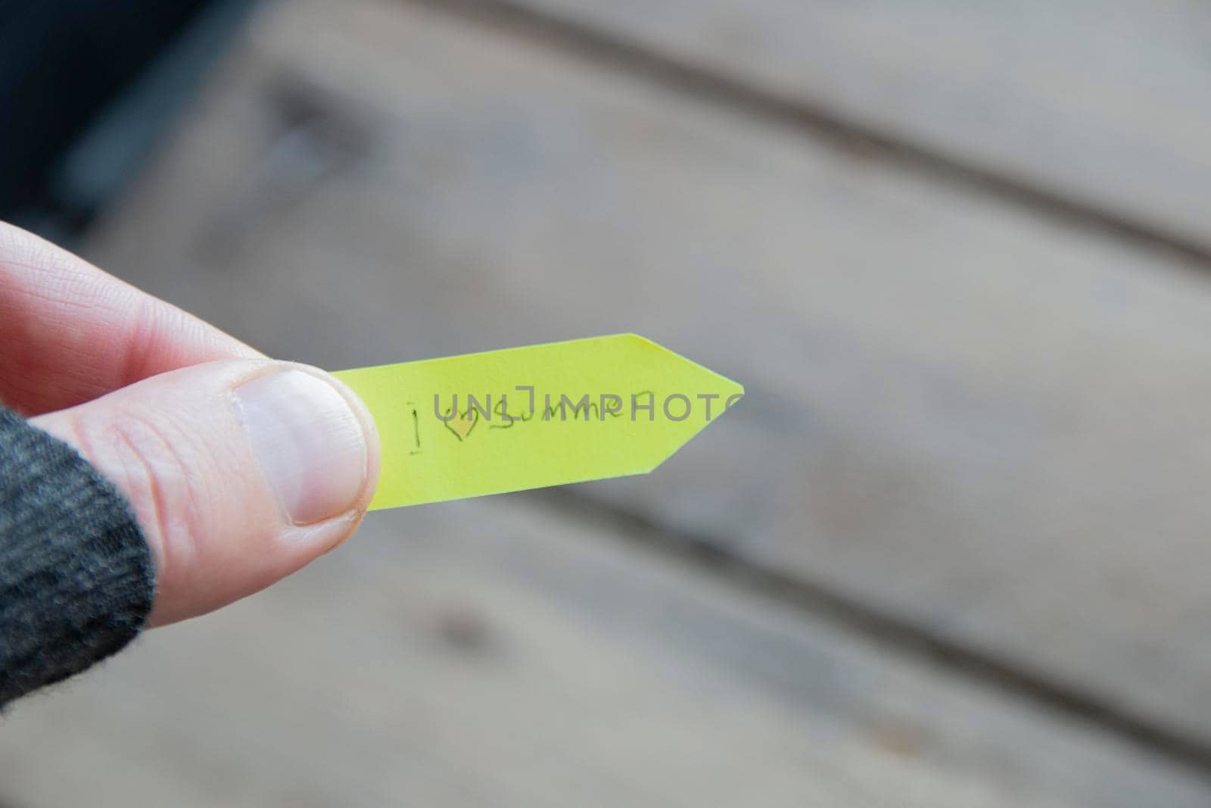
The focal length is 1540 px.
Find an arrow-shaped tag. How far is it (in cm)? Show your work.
Position in the image: (532, 414)
Opposite edges: (379, 436), (742, 389)
Apparent size = √((742 - 379)² + (436 - 389)²) = 366 px
Actual size ≈ 3.2 cm
Distance = focal length · actual size / apparent size = 1540 · 3.2 / 366 = 13.5 cm
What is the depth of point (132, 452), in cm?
12.3
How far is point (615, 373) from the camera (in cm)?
13.4
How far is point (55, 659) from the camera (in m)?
0.120
